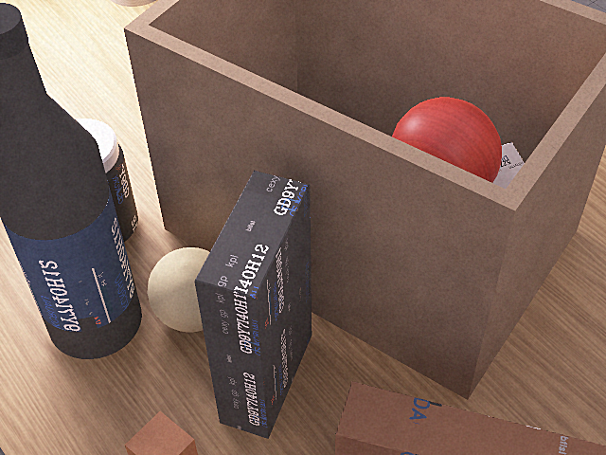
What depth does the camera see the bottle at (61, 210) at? It's 0.590 meters away.
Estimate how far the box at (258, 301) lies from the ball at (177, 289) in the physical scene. Best guess: 0.160 meters.
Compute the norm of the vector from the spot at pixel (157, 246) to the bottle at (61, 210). Looks like 0.208 meters.
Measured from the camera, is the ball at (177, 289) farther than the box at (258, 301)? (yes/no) yes
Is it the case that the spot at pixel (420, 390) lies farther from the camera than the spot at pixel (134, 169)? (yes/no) no
